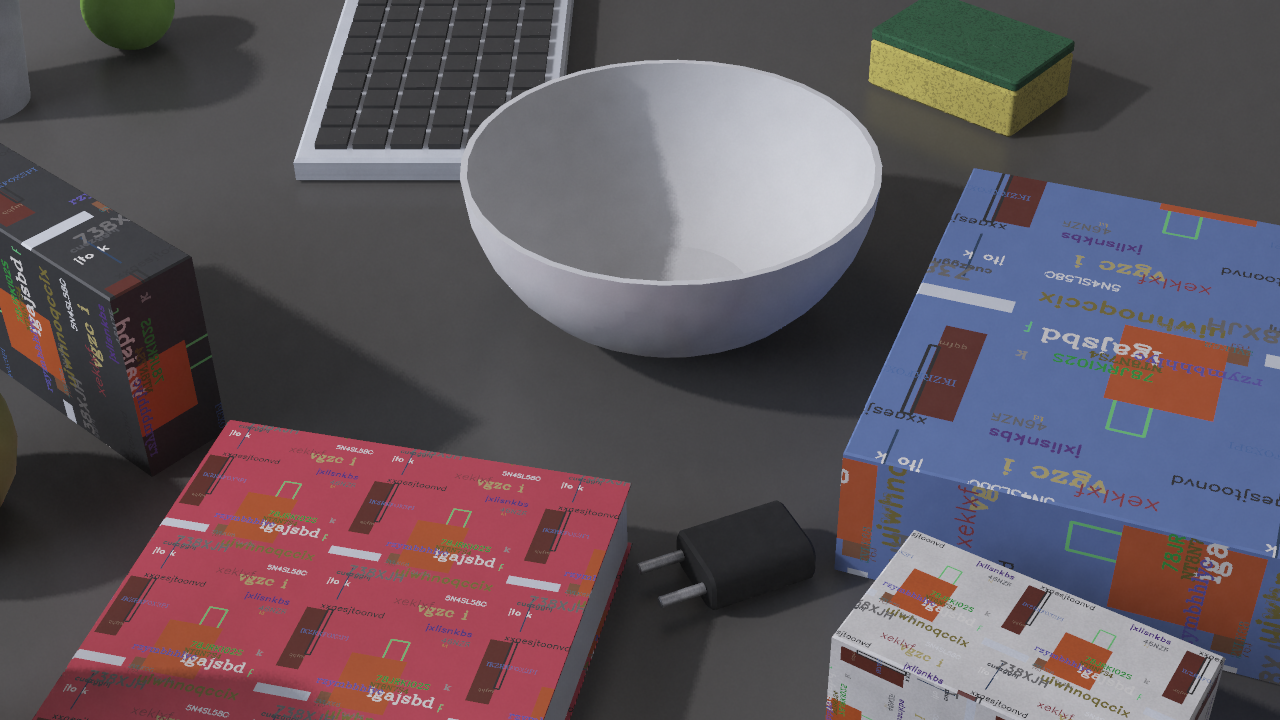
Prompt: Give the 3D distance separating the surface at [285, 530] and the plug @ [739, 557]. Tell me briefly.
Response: Straight-line distance, the surface at [285, 530] to the plug @ [739, 557]: 167 mm.

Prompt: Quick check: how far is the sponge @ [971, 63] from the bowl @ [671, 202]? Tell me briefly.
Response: The Euclidean distance from the sponge @ [971, 63] to the bowl @ [671, 202] measures 184 mm.

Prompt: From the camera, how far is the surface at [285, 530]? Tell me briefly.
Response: The z-distance from the camera to the surface at [285, 530] is 662 mm.

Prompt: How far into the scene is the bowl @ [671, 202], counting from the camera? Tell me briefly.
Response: The distance from the camera to the bowl @ [671, 202] is 863 mm.

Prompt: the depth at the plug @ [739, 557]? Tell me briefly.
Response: The plug @ [739, 557] appears at a camera distance of 666 mm.

